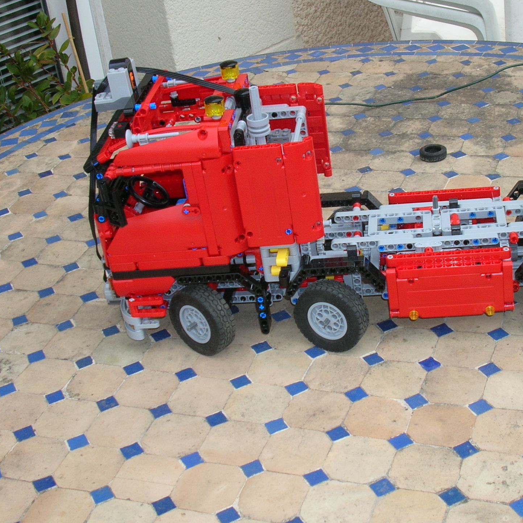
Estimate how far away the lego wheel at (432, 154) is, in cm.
117.6
